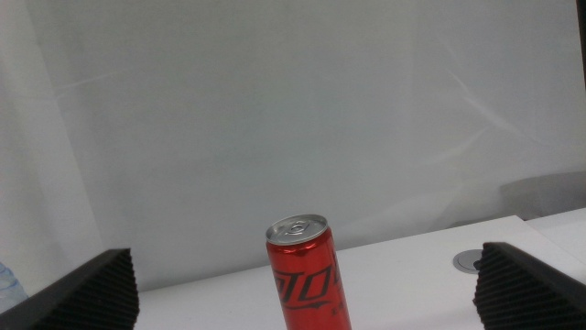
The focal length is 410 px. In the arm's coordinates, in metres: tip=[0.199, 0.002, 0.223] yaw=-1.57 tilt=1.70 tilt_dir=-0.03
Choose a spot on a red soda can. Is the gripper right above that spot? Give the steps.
Red soda can: at (307, 269)
Where the gripper would land: below the image
Offset right in the image ≈ -0.011 m
Offset up in the image ≈ 0.172 m
Image right, in the arm's axes = (cos(yaw), sin(yaw)) = (cos(-1.57), sin(-1.57)) = (0.001, -1.000)
Image up, in the arm's axes = (-sin(yaw), cos(yaw)) = (1.000, 0.001)
Move = offset right × image right + offset up × image up = -0.011 × (0.001, -1.000) + 0.172 × (1.000, 0.001) = (0.172, 0.011) m
Goal = tip + move = (0.199, 0.002) + (0.172, 0.011) = (0.371, 0.013) m
Distance to move = √(0.172² + 0.011²) = 0.172 m
Lined up (within 0.02 m)? 0.172 ≥ 0.02, so no
